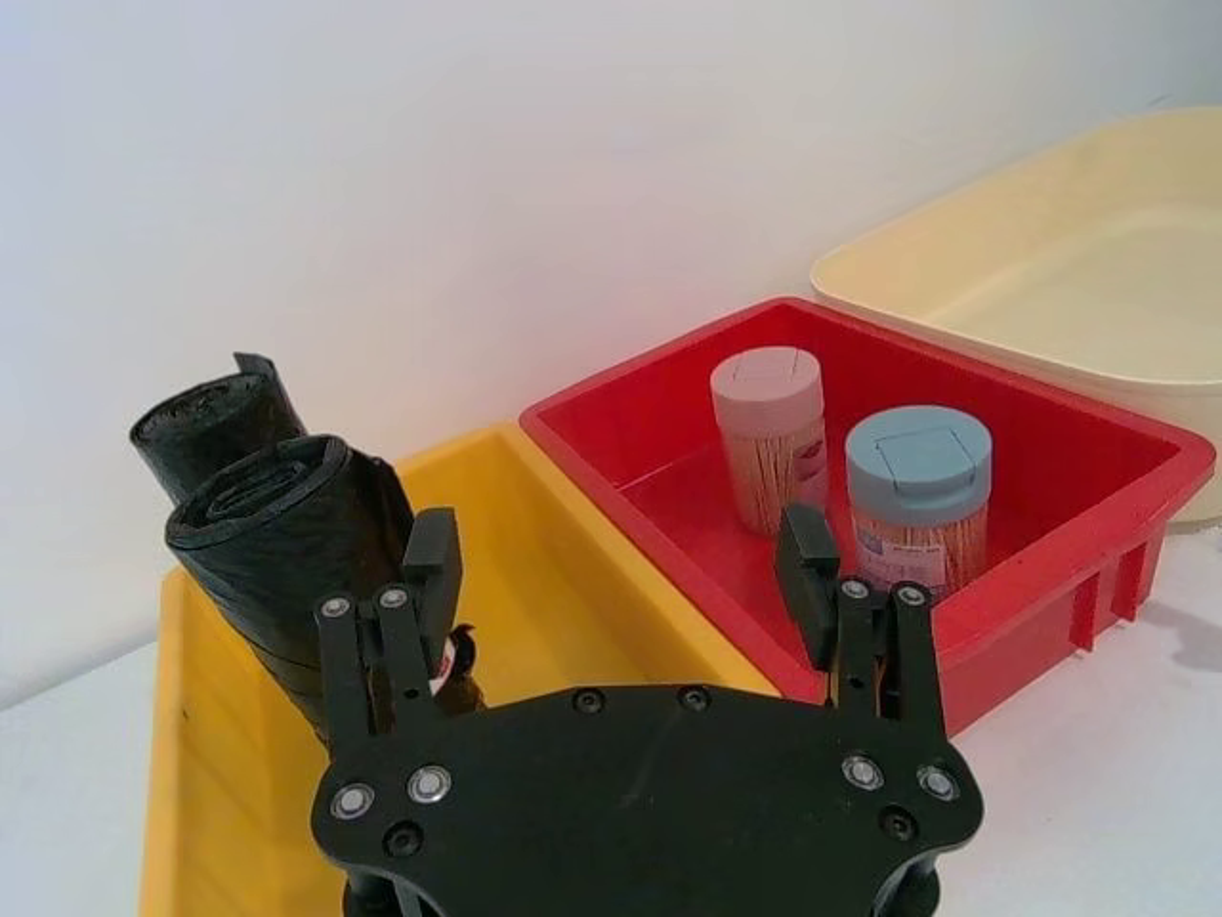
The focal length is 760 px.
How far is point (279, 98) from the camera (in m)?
0.363
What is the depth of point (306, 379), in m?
0.421
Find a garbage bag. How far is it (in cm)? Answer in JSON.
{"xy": [218, 421], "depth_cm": 23.1}
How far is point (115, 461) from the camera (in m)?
0.394
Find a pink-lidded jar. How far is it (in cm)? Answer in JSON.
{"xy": [770, 386], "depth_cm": 33.2}
